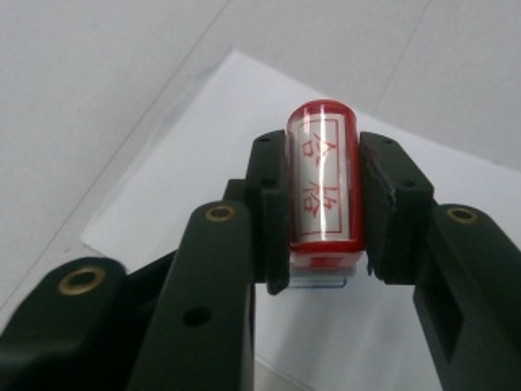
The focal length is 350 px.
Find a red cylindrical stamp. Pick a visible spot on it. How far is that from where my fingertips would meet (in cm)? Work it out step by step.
Where the fingertips would meet: pixel (313, 180), depth ≈ 10.8 cm
Red cylindrical stamp: pixel (328, 243), depth ≈ 9.9 cm
Forward = object depth − fingertip depth = 9.9 − 10.8 = -0.9 cm
Right of the fingertips ≈ 0.4 cm
Down from the fingertips ≈ 1.8 cm
Total distance = √(forward² + right² + down²) = √((-0.9)² + 0.4² + 1.8²) = 2.1 cm
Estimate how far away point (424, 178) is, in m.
0.088
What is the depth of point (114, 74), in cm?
16.8
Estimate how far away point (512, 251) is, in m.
0.068
